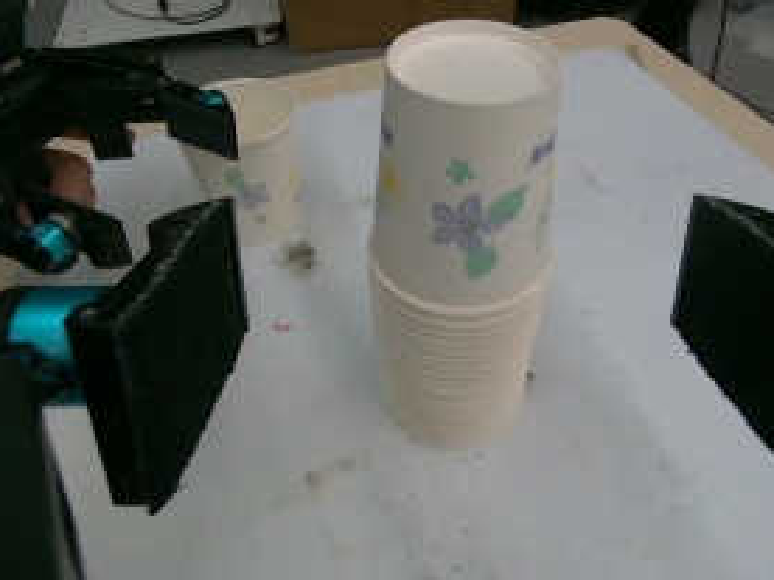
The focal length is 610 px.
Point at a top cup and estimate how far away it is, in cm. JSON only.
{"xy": [472, 82], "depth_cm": 18.4}
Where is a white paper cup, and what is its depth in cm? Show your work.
Position in the image: (256, 177)
Opposite edges: (236, 79), (245, 244)
Span in pixels = √((245 - 236)² + (244 - 79)²) = 165 px
Real span ≈ 10.1 cm
Depth = focal length × real span / span in pixels = 610 × 10.1 / 165 = 37.3 cm
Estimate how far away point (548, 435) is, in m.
0.29
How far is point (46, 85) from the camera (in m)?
0.27
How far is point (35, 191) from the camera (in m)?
0.23
